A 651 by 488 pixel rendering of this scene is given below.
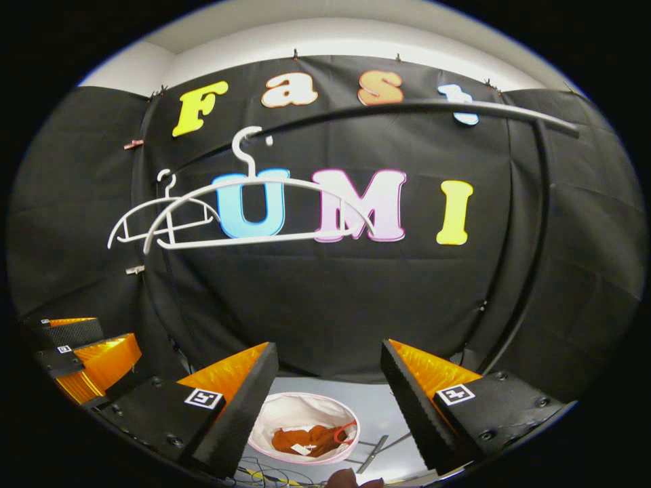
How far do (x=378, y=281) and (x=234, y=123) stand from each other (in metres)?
0.961

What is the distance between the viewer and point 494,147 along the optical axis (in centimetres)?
67.9

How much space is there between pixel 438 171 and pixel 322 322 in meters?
0.877

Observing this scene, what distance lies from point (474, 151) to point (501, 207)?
308mm

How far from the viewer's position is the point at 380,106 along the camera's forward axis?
17.0cm

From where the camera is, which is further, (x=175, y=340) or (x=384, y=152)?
(x=175, y=340)

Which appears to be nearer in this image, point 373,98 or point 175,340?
point 373,98

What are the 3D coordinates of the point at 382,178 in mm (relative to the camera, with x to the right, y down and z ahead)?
(216, -282, 770)

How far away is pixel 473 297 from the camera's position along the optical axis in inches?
33.11

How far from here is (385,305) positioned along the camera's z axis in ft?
2.851

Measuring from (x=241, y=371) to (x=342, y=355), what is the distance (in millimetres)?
1004

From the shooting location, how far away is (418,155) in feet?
2.427

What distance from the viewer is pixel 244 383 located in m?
0.085

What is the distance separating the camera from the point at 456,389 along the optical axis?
0.061 meters

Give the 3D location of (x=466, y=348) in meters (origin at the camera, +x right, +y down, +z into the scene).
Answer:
(0.813, 0.674, 0.914)

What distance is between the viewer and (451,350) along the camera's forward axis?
3.031 ft

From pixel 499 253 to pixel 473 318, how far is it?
15.62 inches

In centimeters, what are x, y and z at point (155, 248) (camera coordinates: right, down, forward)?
(-79.9, 1.6, 79.5)

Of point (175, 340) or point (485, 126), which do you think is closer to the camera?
point (485, 126)

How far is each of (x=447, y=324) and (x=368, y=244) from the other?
0.625m

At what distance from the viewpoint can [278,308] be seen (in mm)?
890
